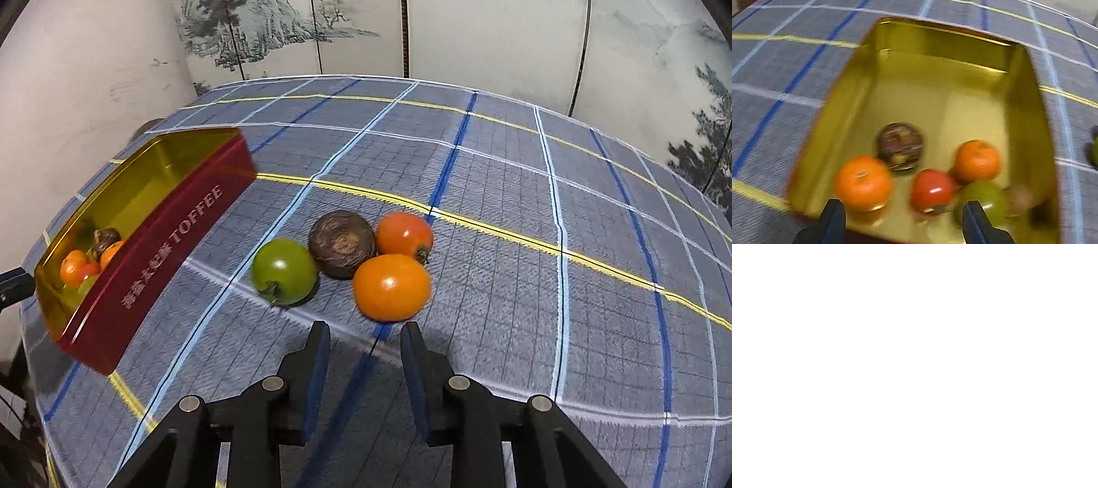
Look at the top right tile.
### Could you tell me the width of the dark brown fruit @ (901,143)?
3.7 centimeters.

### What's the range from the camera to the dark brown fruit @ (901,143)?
20.1 centimeters.

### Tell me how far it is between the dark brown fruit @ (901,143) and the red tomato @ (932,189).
4.5 centimeters.

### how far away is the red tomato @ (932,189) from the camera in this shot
17.6 centimeters.

